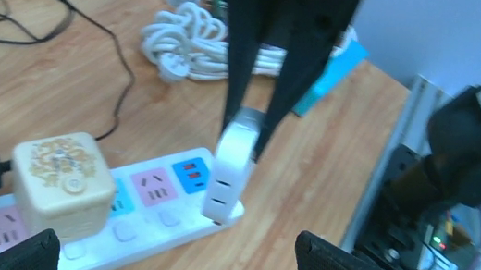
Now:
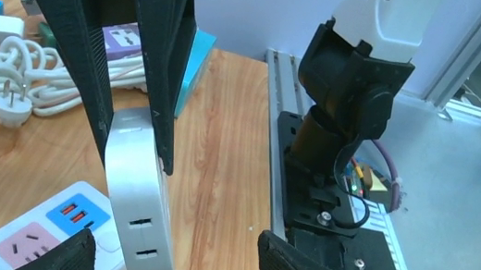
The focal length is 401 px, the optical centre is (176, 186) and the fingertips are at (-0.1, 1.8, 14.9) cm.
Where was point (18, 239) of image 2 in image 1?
[147, 175]
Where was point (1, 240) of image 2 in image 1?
[136, 172]
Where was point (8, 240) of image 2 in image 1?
[141, 174]
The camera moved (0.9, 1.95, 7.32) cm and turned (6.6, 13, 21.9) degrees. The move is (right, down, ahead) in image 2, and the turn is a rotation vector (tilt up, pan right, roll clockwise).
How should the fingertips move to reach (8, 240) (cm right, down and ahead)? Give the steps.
Match in image 1: (141, 174)
Lens distortion: small
Corrected for the turn = (141, 174) rotated by (-6.6, -13, -21.9) degrees = (55, 252)
Shift in x = 55 − 8 = 47 px
Pixels from centre = 55 − 176 = -121 px
Depth = (focal length × move right − pixels from centre × move ahead) / shift = (401 × 0.9 − (-121) × 7.32) / 47 = (360.9 − (-885.72)) / 47 = 1246.62 / 47 = 26.5 cm
Right of the camera = (x − centre x) × depth / focal length = (8 − 176) × 26.5 / 401 = -11.1 cm
Down from the camera = (y − centre y) × depth / focal length = (240 − 186) × 26.5 / 401 = 3.6 cm
Offset = (right, down, depth) − fingertips = (-11.1, 3.6, 26.5) − (-0.1, 1.8, 14.9) = (-11.0, 1.8, 11.6) cm
Is that point where the fingertips would close? no
